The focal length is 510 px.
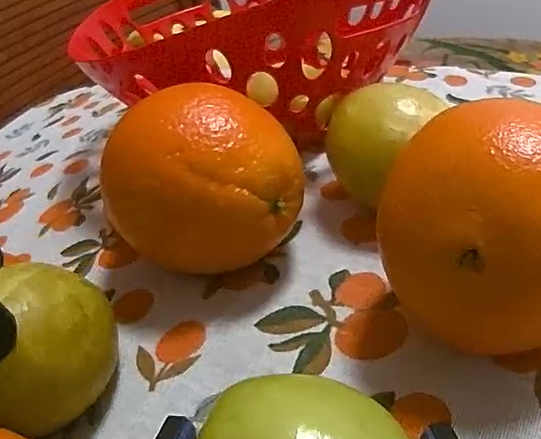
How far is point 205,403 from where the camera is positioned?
0.533 feet

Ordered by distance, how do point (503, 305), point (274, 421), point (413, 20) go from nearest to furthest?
point (274, 421)
point (503, 305)
point (413, 20)

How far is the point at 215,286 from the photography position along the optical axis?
0.213 meters

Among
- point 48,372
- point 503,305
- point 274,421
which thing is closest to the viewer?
point 274,421

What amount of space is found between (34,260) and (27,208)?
0.073 metres

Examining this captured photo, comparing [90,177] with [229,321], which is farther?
[90,177]

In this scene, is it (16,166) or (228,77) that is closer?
(228,77)

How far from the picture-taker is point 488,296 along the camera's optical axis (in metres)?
0.119

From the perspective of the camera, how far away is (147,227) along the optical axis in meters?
0.187

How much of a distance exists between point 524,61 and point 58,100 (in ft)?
3.554

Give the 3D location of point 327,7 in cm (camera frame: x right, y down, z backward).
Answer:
(2.3, -9.3, -20.6)

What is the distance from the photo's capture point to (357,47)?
23.7 centimetres

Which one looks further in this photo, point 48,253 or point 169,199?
point 48,253

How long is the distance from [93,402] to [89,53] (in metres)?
0.227

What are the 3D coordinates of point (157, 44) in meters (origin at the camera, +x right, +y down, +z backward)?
(-0.050, -0.078, -0.210)

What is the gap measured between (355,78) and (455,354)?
156 mm

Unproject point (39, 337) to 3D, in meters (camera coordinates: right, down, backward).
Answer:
(-0.072, 0.034, -0.141)

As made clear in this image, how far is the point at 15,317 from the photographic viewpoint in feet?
0.460

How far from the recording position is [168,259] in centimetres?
19.5

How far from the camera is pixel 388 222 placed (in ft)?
0.469

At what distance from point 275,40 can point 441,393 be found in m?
0.164

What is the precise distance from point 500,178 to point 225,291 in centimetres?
12.6

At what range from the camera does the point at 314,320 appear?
0.607ft
